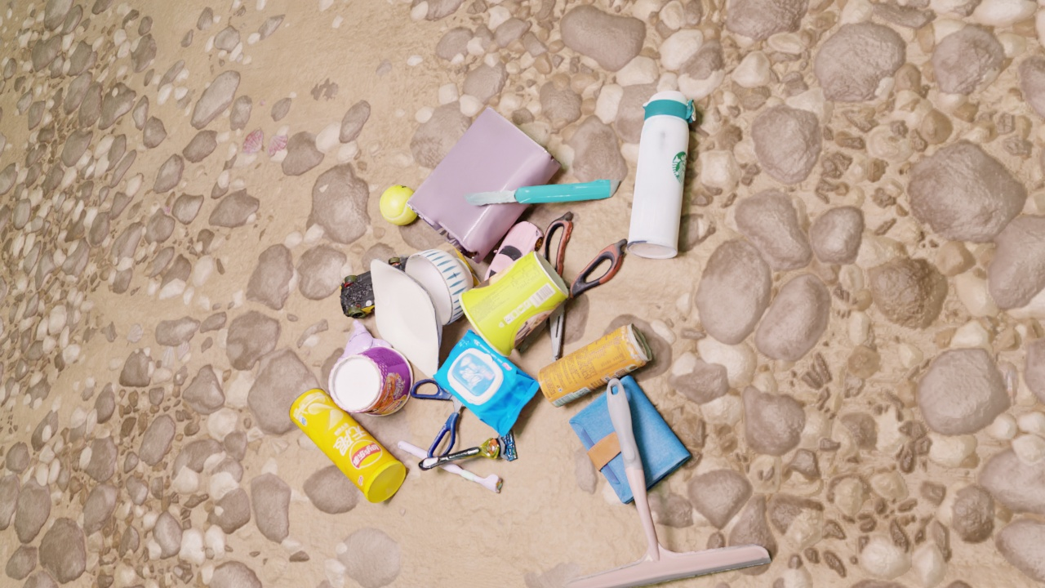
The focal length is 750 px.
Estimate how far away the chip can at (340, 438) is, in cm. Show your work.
Edges: (299, 395), (396, 492)
Actual size across the line of sight ≈ 21.0 cm
Apparent size = √((396 − 299)² + (492 − 395)²) = 137 px
Depth = focal length × actual size ÷ apparent size = 750 × 21.0 ÷ 137 = 115.0 cm
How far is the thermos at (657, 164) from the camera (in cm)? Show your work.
Edges: (671, 90), (650, 258)
Actual size across the line of sight ≈ 22.9 cm
Apparent size = √((671 − 650)² + (258 − 90)²) = 169 px
Depth = focal length × actual size ÷ apparent size = 750 × 22.9 ÷ 169 = 101.6 cm
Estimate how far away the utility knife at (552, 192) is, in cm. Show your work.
Edges: (467, 201), (617, 187)
Actual size across the line of sight ≈ 21.4 cm
Apparent size = √((617 − 467)² + (201 − 187)²) = 151 px
Depth = focal length × actual size ÷ apparent size = 750 × 21.4 ÷ 151 = 106.3 cm
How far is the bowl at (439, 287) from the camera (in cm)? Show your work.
Edges: (417, 252), (459, 318)
Actual size across the line of sight ≈ 11.8 cm
Apparent size = √((459 − 417)² + (318 − 252)²) = 78 px
Depth = focal length × actual size ÷ apparent size = 750 × 11.8 ÷ 78 = 113.5 cm
